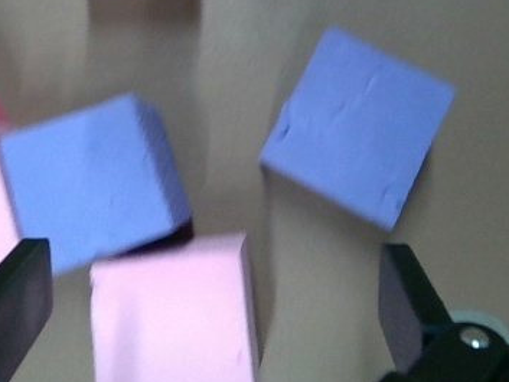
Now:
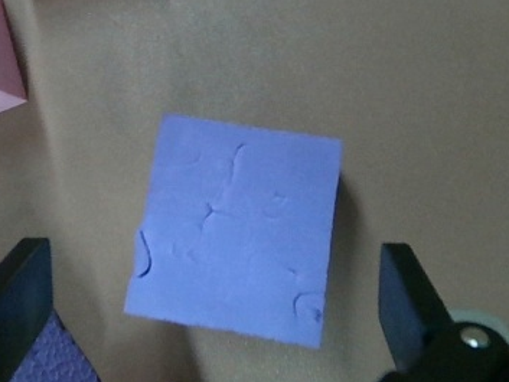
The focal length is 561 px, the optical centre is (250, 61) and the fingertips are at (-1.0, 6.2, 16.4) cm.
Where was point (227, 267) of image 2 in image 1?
[343, 151]
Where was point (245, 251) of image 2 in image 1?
[360, 144]
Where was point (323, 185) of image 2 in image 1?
[432, 116]
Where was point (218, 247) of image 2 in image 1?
[341, 135]
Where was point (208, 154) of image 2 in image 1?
[354, 66]
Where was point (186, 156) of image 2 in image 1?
[338, 61]
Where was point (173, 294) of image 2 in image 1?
[298, 157]
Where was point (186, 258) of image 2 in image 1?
[315, 135]
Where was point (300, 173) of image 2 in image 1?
[419, 102]
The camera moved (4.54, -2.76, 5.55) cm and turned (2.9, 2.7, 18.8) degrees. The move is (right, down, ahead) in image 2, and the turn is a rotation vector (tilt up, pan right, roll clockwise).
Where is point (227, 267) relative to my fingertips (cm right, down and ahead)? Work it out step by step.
In image 1: (343, 151)
Lens distortion: small
Corrected for the turn = (343, 151) rotated by (-2.9, -2.7, -18.8) degrees = (346, 148)
Shift in x = 346 − 227 = 119 px
Pixels from centre = 346 − 250 = 96 px
Depth = (focal length × move right − pixels from centre × move ahead) ÷ shift = (561 × 4.54 − 96 × 5.55) ÷ 119 = (2546.94 − 532.8) ÷ 119 = 2014.14 ÷ 119 = 16.9 cm
Right of the camera = (x − centre x) × depth ÷ focal length = (227 − 250) × 16.9 ÷ 561 = -0.7 cm
Down from the camera = (y − centre y) × depth ÷ focal length = (267 − 61) × 16.9 ÷ 561 = 6.2 cm
Offset = (right, down, depth) − fingertips = (-0.7, 6.2, 16.9) − (-1.0, 6.2, 16.4) = (0.3, 0.0, 0.5) cm
Would closing now pinch that exact spot? maybe
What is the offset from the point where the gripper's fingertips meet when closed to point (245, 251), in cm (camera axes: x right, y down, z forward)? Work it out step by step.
In image 1: (360, 144)
Lens distortion: small
Corrected for the turn = (360, 144) rotated by (-2.9, -2.7, -18.8) degrees = (359, 136)
Shift in y = 136 − 251 = -115 px
Pixels from centre = 136 − 61 = 75 px
Depth = (focal length × move down − pixels from centre × move ahead) ÷ shift = (561 × (-2.76) − 75 × 5.55) ÷ (-115) = (-1548.36 − 416.25) ÷ (-115) = -1964.61 ÷ (-115) = 17.1 cm
Right of the camera = (x − centre x) × depth ÷ focal length = (245 − 250) × 17.1 ÷ 561 = -0.2 cm
Down from the camera = (y − centre y) × depth ÷ focal length = (251 − 61) × 17.1 ÷ 561 = 5.8 cm
Offset = (right, down, depth) − fingertips = (-0.2, 5.8, 17.1) − (-1.0, 6.2, 16.4) = (0.8, -0.4, 0.7) cm
Would closing now pinch that exact spot? maybe
